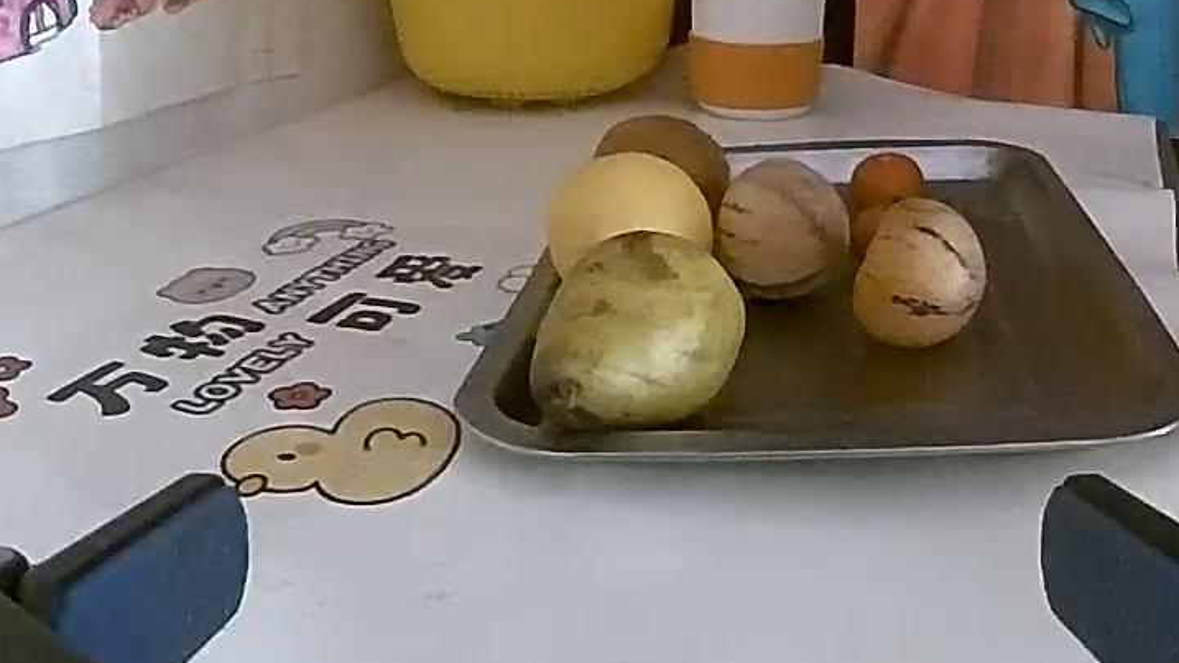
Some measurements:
[request] Sweeping your eyes across this photo in one direction, from which side, left or right, should you start so that the small brown round fruit located at (918, 292) is seen before the round yellow fruit located at (615, 194)?
[reply] right
[request] Coming at the small brown round fruit located at (918, 292) from the side opposite the round yellow fruit located at (615, 194): is that the left or right in the camera image?
[reply] right
